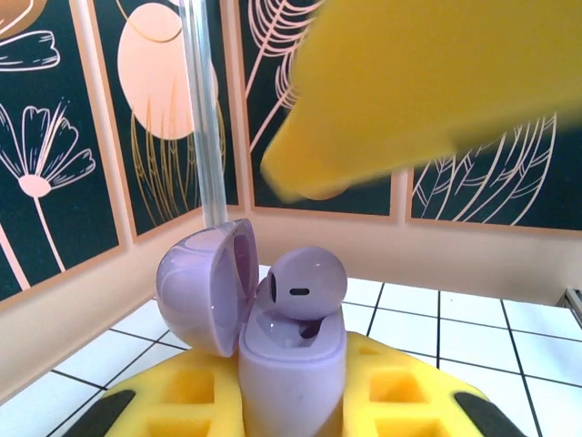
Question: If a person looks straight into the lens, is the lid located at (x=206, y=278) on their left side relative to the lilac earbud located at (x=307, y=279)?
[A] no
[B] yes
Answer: A

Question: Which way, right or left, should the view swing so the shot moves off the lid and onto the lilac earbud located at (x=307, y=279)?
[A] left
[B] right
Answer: B

